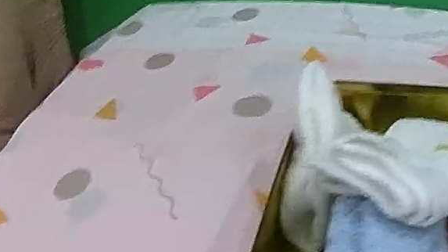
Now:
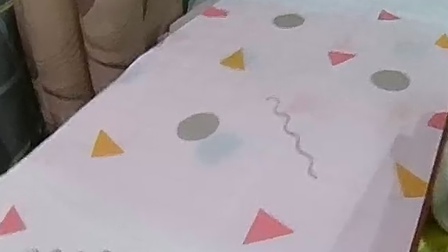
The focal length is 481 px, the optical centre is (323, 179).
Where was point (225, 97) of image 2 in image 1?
[96, 150]
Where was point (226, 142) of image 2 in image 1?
[96, 196]
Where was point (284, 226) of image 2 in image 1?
out of view
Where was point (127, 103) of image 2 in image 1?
[11, 171]
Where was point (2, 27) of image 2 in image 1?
out of view
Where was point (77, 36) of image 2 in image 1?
out of view
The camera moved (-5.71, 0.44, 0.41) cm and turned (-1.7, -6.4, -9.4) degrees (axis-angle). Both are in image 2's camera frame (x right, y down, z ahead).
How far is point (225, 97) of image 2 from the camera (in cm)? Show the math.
Same point in image 1: (96, 150)
Lens distortion: too large to triangulate
Depth ≈ 36.4 cm
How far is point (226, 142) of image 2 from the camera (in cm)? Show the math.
Same point in image 1: (96, 196)
Lens distortion: too large to triangulate
Depth ≈ 32.6 cm
